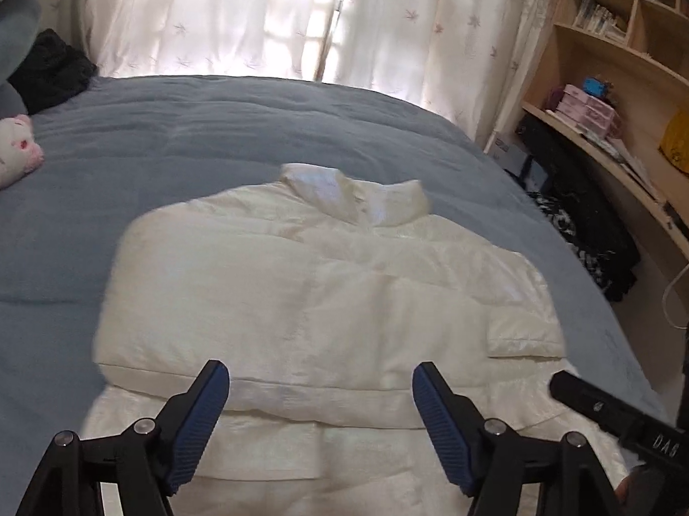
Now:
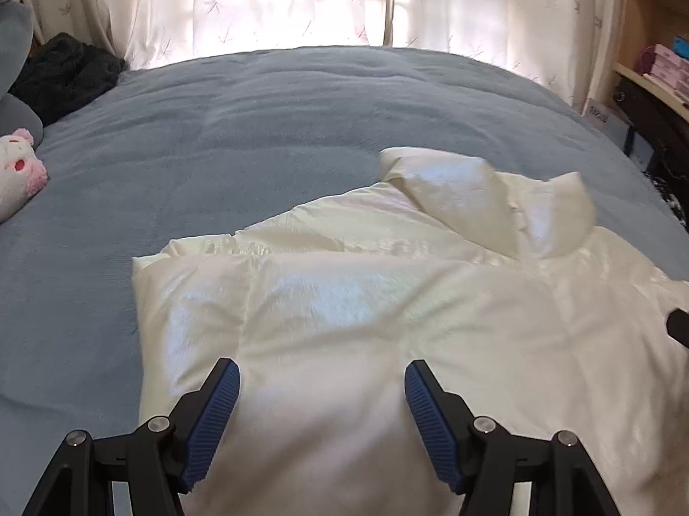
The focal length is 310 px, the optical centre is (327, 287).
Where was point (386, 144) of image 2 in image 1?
[288, 161]
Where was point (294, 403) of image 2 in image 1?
[221, 250]
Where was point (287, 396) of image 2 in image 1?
[218, 248]
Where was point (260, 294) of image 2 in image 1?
[210, 218]
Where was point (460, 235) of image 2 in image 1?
[311, 208]
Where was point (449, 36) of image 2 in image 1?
[372, 75]
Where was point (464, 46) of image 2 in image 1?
[384, 84]
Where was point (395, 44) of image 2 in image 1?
[324, 80]
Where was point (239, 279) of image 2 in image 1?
[201, 213]
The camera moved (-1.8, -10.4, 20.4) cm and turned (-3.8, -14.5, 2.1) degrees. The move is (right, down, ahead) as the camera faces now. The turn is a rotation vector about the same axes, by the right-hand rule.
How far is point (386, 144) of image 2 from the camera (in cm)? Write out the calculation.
Match in image 1: (288, 161)
Lens distortion: too large to triangulate
Depth: about 39.4 cm
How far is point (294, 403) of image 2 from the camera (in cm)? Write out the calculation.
Match in image 1: (221, 250)
Lens distortion: too large to triangulate
Depth: about 11.9 cm
